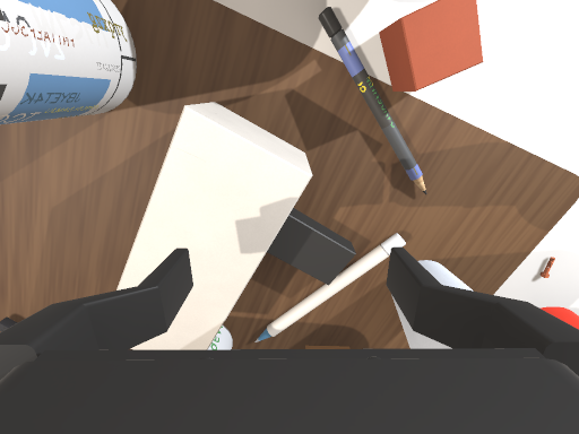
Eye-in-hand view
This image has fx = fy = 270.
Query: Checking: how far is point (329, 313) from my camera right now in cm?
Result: 22.9cm
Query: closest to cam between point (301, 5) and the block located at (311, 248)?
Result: Point (301, 5)
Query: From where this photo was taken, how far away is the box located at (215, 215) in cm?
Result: 13.1cm
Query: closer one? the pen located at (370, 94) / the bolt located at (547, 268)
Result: The pen
